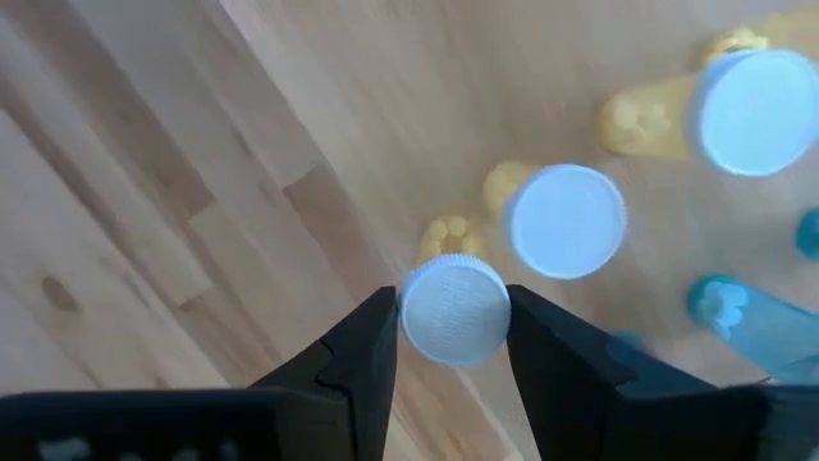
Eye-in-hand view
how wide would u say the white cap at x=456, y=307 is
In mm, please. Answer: 25 millimeters wide.
